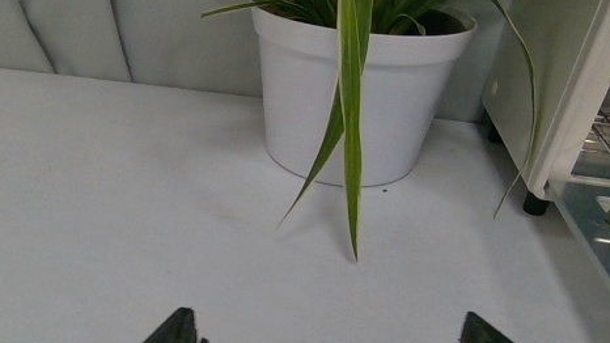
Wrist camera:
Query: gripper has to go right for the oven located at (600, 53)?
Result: Yes
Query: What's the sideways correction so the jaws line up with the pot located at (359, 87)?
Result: From here, 4.1 centimetres right.
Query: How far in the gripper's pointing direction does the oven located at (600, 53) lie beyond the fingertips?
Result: 26.5 centimetres from the fingertips.
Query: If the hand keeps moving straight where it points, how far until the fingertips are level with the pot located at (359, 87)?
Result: The pot located at (359, 87) is 22.7 centimetres ahead.
